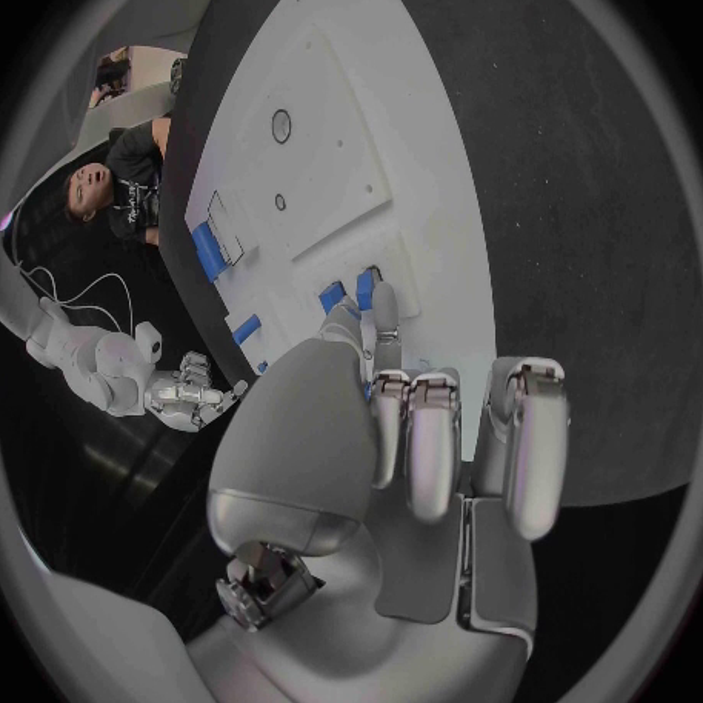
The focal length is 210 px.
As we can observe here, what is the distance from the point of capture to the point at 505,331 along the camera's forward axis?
123 millimetres

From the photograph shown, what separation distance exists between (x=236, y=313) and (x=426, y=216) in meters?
0.280

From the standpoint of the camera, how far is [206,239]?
0.214m

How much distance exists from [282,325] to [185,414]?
210mm

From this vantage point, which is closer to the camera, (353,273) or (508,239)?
(508,239)

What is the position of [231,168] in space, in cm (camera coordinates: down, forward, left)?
(-15.4, 16.2, 12.7)

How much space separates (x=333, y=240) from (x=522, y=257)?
0.137 meters

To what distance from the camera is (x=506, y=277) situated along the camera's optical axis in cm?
10.7

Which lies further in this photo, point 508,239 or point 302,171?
point 302,171

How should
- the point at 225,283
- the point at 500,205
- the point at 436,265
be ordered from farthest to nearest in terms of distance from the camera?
the point at 225,283 > the point at 436,265 > the point at 500,205

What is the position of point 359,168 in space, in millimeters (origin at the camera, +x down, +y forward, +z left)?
(-92, 109, -5)

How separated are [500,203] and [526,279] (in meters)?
0.042

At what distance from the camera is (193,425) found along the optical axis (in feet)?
0.895

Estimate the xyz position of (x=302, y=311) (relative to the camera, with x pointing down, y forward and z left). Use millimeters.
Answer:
(-35, 217, 53)

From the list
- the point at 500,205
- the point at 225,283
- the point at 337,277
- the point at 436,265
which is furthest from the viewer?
the point at 225,283

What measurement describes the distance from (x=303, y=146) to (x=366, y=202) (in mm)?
59

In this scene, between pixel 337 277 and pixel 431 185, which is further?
pixel 337 277

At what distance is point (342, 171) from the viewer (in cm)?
11.5

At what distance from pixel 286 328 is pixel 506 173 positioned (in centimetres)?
24.8

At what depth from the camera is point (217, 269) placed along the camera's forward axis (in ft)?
0.753

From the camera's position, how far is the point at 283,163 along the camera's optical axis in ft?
0.426

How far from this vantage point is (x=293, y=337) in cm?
25.4

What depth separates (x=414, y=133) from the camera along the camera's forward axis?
0.089m
